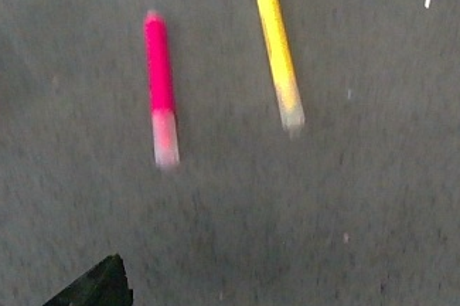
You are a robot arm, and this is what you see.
### How far ahead along the tool axis is the pink pen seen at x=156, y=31 from the TCP?
[A] 22.8 inches
[B] 7.6 inches
[C] 39.4 inches
[D] 13.1 inches
D

### The pink pen is to the right of the end effector, true?
[A] Yes
[B] No
B

